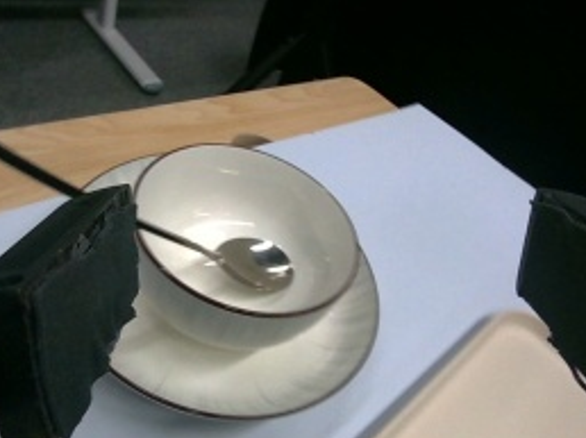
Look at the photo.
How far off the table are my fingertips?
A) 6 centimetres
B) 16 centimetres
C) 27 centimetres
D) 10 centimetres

B

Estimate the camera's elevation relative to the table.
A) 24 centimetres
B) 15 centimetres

A

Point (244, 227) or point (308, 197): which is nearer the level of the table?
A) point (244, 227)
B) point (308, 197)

A

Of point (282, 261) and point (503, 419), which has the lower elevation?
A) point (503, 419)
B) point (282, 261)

A

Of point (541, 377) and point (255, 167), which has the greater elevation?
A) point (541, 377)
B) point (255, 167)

B

